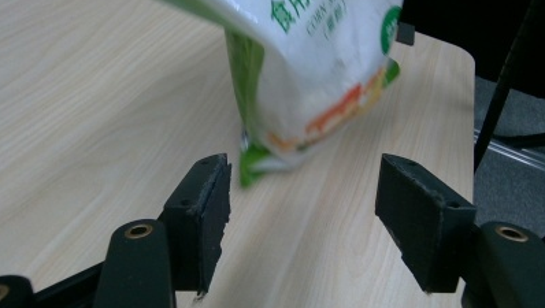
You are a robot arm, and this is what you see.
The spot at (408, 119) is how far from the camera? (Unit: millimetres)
260 millimetres.

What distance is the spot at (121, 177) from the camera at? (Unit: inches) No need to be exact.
8 inches.

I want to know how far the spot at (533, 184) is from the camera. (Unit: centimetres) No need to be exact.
108 centimetres.

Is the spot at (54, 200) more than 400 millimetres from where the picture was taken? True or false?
False.

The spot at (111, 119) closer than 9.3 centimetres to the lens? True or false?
False.

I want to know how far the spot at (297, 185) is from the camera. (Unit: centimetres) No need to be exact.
20 centimetres.

